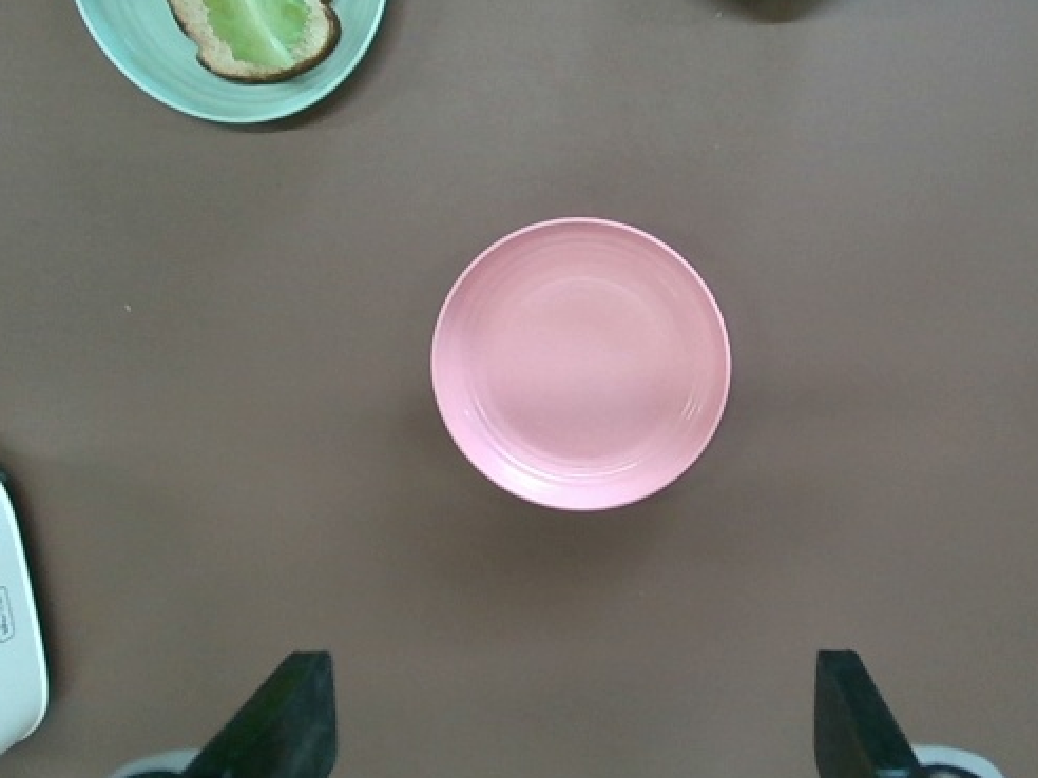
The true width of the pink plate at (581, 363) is 198 mm.
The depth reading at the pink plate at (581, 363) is 562 mm.
